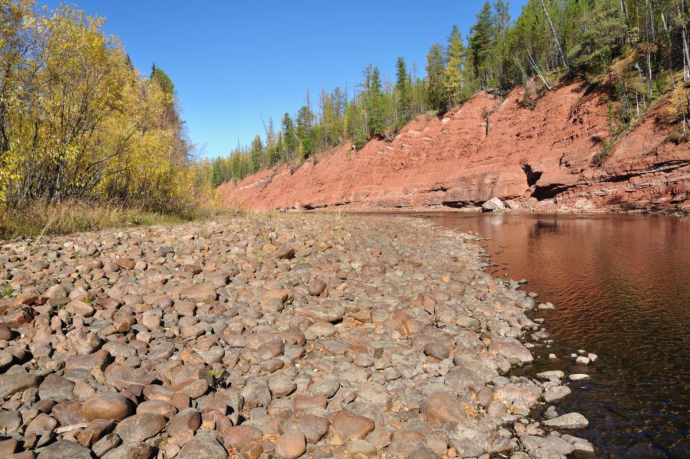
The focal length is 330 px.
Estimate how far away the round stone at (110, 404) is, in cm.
260.0
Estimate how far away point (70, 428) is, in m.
2.473
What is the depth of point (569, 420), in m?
2.883
